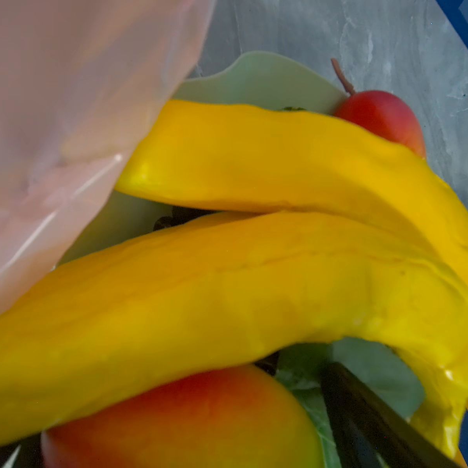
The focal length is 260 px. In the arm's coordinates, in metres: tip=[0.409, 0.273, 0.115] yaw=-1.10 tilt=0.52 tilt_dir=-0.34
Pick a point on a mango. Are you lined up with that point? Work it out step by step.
Mango: pixel (189, 421)
Where the gripper would land: (141, 287)
Gap right in the picture ~ -0.014 m (measured parallel to the ground, though from here the point appears right of the landing spot)
Gap up in the picture ~ 0.013 m (measured parallel to the ground, though from here the point appears below the landing spot)
Picture right, in the arm's axes = (cos(yaw), sin(yaw)) = (cos(-1.10), sin(-1.10)) = (0.454, -0.891)
Picture up, in the arm's axes = (-sin(yaw), cos(yaw)) = (0.891, 0.454)
Move = gap right * picture right + gap up * picture up = -0.014 * (0.454, -0.891) + 0.013 * (0.891, 0.454) = (0.005, 0.018) m
Target = tip + move = (0.409, 0.273) + (0.005, 0.018) = (0.414, 0.291) m
Distance to move = sqrt(0.005**2 + 0.018**2) = 0.019 m
Lined up (within 0.02 m)? 0.019 < 0.02, so yes
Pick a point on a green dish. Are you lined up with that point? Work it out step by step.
Green dish: pixel (259, 77)
Where the gripper would land: (141, 287)
Gap right in the picture ~ 0.055 m
Gap up in the picture ~ 0.118 m
Picture right, in the arm's axes = (cos(yaw), sin(yaw)) = (cos(-1.10), sin(-1.10)) = (0.454, -0.891)
Picture up, in the arm's axes = (-sin(yaw), cos(yaw)) = (0.891, 0.454)
Move = gap right * picture right + gap up * picture up = 0.055 * (0.454, -0.891) + 0.118 * (0.891, 0.454) = (0.130, 0.005) m
Target = tip + move = (0.409, 0.273) + (0.130, 0.005) = (0.539, 0.278) m
Distance to move = sqrt(0.130**2 + 0.005**2) = 0.130 m
Lined up (within 0.02 m)? 0.130 >= 0.02, so no
